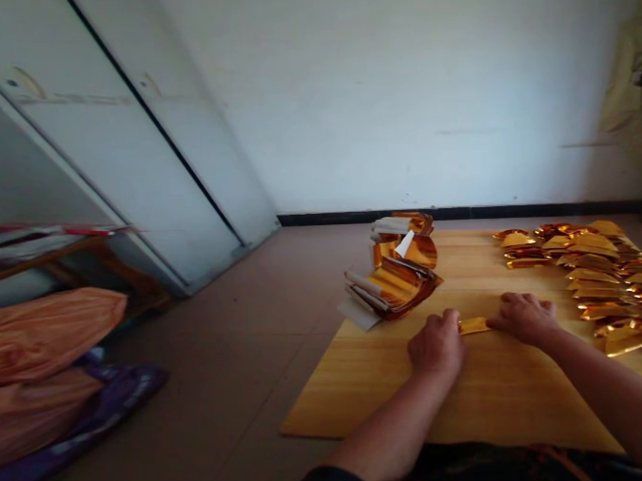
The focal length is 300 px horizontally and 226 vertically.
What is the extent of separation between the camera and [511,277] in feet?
1.665

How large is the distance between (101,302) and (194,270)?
1.492 ft

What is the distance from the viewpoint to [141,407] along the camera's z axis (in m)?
1.252

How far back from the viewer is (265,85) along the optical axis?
1.723 metres

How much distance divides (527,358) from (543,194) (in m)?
1.612

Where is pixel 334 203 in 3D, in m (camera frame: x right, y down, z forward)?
(0.088, -0.326, 2.095)

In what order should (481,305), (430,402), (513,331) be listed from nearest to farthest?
(430,402) < (513,331) < (481,305)

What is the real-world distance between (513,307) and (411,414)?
0.722ft

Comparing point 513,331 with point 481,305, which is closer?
point 513,331

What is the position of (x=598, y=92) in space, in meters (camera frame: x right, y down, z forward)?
(1.254, -0.959, 1.004)

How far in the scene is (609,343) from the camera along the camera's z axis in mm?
324

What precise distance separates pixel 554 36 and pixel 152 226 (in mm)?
2127

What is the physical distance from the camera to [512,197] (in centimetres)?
158.3

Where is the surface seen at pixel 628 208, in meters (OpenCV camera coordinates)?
(1.853, -0.255, 1.312)

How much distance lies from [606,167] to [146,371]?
91.06 inches

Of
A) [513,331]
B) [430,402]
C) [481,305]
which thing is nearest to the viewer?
[430,402]

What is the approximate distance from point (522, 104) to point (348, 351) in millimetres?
1659

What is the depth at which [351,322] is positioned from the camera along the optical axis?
1.832 feet

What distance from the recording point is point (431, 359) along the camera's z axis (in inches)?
14.89

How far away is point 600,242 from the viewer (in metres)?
0.475

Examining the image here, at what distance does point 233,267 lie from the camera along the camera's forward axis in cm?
205.9
